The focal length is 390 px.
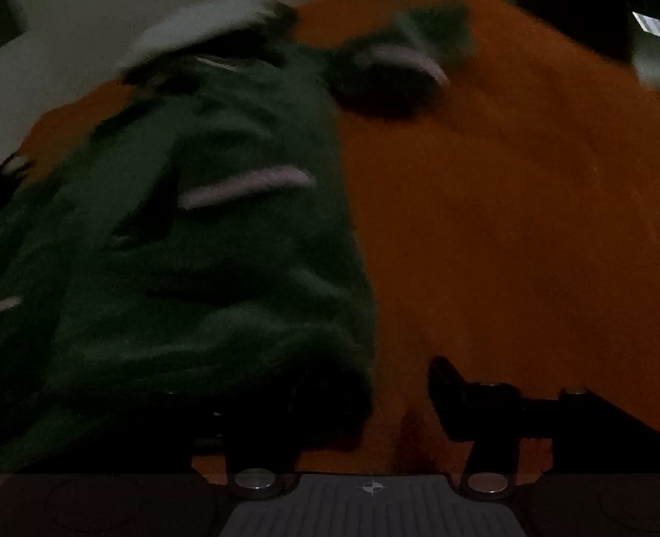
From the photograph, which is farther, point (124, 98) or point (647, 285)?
point (124, 98)

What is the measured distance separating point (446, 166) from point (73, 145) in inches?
35.96

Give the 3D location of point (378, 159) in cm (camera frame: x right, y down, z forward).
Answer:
(3.8, -8.6, 30.1)

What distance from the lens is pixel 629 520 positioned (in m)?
0.037

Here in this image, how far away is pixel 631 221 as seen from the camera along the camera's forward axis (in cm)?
19.1

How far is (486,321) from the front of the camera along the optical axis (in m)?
0.186

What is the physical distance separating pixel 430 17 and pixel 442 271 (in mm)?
292

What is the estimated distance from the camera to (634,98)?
0.263 meters

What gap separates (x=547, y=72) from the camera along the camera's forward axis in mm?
324

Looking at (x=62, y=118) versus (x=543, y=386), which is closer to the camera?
(x=543, y=386)

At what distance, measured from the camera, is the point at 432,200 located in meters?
0.254

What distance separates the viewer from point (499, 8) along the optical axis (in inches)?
21.52

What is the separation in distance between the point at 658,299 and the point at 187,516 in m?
0.226

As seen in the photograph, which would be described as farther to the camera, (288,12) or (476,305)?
(288,12)

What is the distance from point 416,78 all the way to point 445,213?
150mm

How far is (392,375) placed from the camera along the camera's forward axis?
182mm

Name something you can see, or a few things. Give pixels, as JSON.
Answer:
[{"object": "jacket", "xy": [198, 249]}]

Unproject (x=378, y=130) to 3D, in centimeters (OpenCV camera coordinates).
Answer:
(4.1, -12.3, 33.1)
